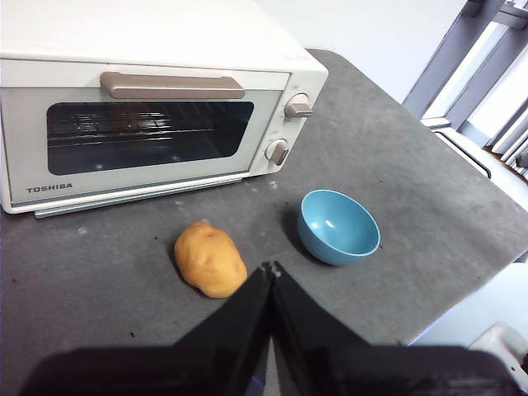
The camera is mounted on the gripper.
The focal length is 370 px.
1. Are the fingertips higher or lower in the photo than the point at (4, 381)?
higher
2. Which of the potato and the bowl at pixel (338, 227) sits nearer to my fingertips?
potato
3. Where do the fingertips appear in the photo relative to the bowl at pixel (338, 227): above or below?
below
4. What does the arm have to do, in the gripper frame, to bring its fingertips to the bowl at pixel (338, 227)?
10.1 cm right; 16.6 cm down; 40.5 cm forward
